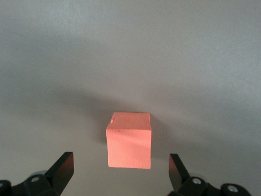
Query: depth of the point at (51,28)
Measure in inches. Leave out the unit.
Result: 9.7
Query: Determine whether the small matte orange foam-like cube at (129,140) is positioned at a distance of less than 4.9 inches from the camera. Yes or no?
Result: no
Query: How far back from the lens is the point at (149,23)? Measure in inches. Leave out the unit.
Result: 9.1
Query: Compute the depth of the point at (171,167) in camera coordinates. Measure in inches. Leave out the unit.
Result: 5.5
Query: How far away from the viewer does the point at (214,163) sit? Measure in inches. Leave out the unit.
Result: 10.7
